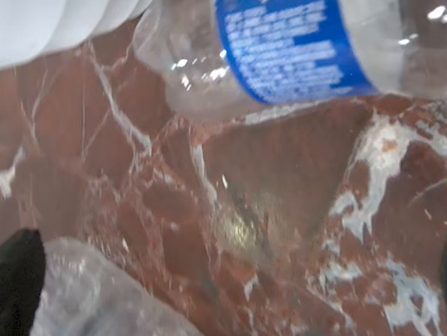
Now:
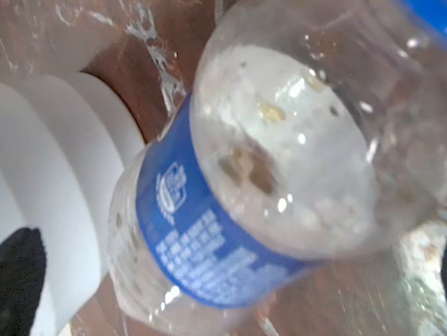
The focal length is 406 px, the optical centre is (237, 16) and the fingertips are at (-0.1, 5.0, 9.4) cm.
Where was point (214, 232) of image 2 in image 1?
[312, 20]
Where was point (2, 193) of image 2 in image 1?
out of view
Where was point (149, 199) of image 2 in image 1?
out of view
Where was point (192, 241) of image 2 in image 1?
[278, 21]
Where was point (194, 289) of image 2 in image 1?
[240, 62]
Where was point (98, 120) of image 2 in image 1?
out of view
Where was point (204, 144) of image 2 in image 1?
out of view
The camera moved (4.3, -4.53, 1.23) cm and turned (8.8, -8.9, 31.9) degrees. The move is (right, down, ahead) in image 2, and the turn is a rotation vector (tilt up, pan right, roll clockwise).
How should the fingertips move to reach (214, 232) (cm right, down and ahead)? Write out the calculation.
Match in image 1: (312, 20)
Lens distortion: small
Without the rotation = (312, 20) rotated by (-8.8, 8.9, -31.9) degrees = (385, 21)
Parallax in y = 21 - 232 = -211 px
Pixels from centre = 21 - 16 = 5 px
Depth = (focal length · move down - pixels from centre · move ahead) / parallax = (406 · (-4.53) - 5 · 1.23) / (-211) = (-1839.18 - 6.15) / (-211) = -1845.33 / (-211) = 8.7 cm
Right of the camera ≈ -0.5 cm
Down from the camera ≈ 4.4 cm
From the fingertips = (right, down, depth) - fingertips = (-0.5, 4.4, 8.7) - (-0.1, 5.0, 9.4) = (-0.4, -0.6, -0.7) cm
Between the fingers? yes
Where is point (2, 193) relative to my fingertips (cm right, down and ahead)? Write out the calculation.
Match in image 1: out of view, so can't triangulate
Depth ≈ 15.2 cm
Right of the camera ≈ -8.8 cm
Down from the camera ≈ 6.2 cm
From the fingertips = (right, down, depth) - fingertips = (-8.8, 6.2, 15.2) - (-0.1, 5.0, 9.4) = (-8.7, 1.2, 5.8) cm
Between the fingers? no
